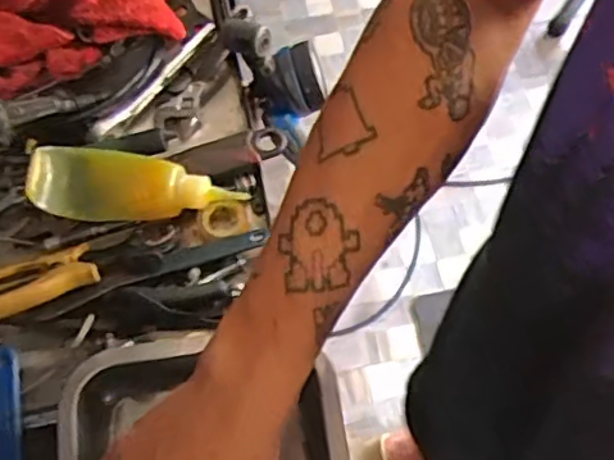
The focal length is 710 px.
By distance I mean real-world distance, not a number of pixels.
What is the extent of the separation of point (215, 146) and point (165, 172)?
5.5 cm

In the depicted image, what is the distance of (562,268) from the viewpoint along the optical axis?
36.6cm

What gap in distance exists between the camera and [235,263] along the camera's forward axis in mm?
573

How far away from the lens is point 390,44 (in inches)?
13.88

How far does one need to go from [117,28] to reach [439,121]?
38.2 centimetres

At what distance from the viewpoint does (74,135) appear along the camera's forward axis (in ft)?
2.00

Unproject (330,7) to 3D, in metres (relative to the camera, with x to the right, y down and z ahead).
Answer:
(0.060, -0.590, 1.915)

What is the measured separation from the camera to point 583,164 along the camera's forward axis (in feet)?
1.09

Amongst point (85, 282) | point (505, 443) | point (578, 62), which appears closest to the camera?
point (578, 62)

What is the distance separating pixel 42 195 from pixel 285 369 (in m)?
0.31

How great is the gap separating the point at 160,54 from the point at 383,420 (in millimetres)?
996

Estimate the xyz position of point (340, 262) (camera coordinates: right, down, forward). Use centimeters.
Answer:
(1.7, 1.7, 36.6)

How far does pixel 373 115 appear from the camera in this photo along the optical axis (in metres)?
0.36

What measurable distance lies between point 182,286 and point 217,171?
10.1 centimetres

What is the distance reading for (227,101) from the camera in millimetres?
675

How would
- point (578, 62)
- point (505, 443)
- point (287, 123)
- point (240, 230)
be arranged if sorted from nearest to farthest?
point (578, 62), point (505, 443), point (240, 230), point (287, 123)

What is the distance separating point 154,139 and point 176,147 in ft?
0.07

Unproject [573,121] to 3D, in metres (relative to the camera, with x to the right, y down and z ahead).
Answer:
(0.125, -0.051, 0.342)

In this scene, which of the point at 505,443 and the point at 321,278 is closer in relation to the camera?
the point at 321,278

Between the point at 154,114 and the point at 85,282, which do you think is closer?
the point at 85,282

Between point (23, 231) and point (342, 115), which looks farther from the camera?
point (23, 231)

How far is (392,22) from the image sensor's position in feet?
1.15

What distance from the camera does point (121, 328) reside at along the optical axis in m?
0.56
